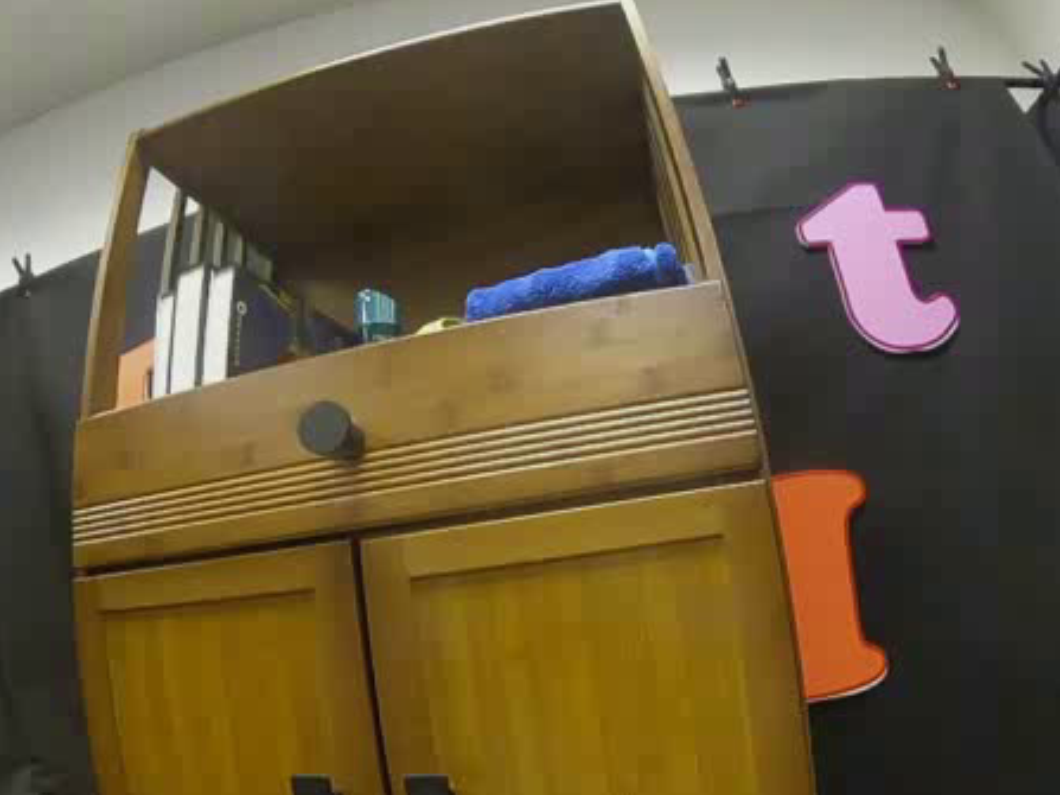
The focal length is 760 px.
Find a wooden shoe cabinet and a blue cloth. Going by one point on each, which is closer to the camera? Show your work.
Wooden shoe cabinet: pixel (451, 630), depth ≈ 51.6 cm
Blue cloth: pixel (577, 278), depth ≈ 58.4 cm
Compare the depths: 51.6 < 58.4
Closer: wooden shoe cabinet
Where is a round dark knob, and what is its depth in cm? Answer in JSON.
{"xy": [330, 433], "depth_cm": 52.3}
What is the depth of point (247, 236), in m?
0.998
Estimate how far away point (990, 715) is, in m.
0.849
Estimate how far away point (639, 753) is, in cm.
47.5
